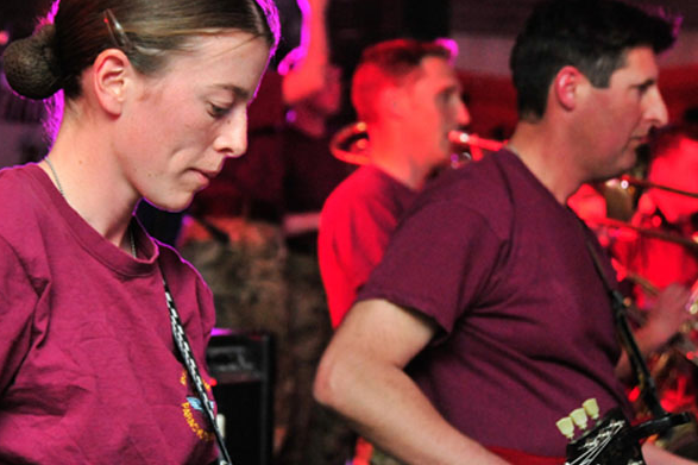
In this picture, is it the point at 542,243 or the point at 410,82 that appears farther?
the point at 410,82

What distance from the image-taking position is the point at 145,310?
1.84 metres

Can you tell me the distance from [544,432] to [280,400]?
10.9 feet

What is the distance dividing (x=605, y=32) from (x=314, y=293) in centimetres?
341

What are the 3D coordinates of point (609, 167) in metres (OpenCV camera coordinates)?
(0.73, -0.18, 2.95)

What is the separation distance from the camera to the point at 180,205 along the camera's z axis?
1780mm

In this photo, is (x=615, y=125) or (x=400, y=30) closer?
(x=615, y=125)

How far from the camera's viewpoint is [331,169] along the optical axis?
541 centimetres

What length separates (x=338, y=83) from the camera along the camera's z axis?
5.35 metres

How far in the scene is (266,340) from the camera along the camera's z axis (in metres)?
3.59

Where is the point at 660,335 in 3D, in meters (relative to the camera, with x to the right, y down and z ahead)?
(1.10, 0.36, 3.70)

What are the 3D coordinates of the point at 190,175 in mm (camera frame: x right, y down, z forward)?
(-264, -95, 1778)

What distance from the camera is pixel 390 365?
2490 mm

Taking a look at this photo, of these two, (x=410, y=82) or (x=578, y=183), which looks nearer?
(x=578, y=183)

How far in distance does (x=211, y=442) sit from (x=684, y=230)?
416 cm

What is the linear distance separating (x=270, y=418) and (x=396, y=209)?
3.34 feet

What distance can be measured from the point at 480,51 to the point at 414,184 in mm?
4152

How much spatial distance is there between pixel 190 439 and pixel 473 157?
308 cm

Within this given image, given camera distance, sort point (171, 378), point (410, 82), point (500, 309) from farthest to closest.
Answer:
1. point (410, 82)
2. point (500, 309)
3. point (171, 378)

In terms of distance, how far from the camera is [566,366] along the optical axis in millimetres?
2631

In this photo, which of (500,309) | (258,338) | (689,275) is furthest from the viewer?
(689,275)

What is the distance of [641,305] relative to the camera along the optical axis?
555cm

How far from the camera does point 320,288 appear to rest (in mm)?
6132
